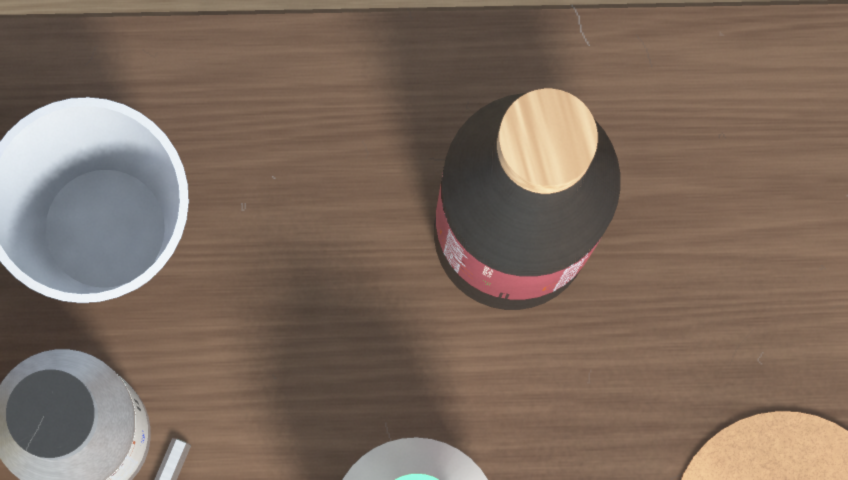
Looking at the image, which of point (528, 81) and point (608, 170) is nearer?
point (608, 170)

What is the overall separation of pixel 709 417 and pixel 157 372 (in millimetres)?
210

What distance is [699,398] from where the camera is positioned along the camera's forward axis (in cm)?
111.9

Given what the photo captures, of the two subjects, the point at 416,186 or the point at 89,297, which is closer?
the point at 89,297

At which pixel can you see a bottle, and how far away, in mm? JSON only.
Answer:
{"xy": [524, 198], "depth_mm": 930}

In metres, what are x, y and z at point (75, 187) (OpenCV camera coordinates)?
(-0.133, -0.020, 1.120)

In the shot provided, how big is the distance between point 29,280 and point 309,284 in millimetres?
129

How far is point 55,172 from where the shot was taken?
3.613 feet

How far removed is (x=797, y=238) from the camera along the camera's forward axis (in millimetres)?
1127

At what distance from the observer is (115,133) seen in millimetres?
1072

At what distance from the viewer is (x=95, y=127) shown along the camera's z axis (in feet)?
3.505

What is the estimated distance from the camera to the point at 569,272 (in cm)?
103.5

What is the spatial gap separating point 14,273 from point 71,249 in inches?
3.28

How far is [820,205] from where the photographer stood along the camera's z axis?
1.129m

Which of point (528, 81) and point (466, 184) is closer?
point (466, 184)

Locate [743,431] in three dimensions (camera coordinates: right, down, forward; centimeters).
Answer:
(12.1, 7.3, 111.4)

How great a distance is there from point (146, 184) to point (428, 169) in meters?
0.108

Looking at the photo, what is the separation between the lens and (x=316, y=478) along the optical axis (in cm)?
111.3
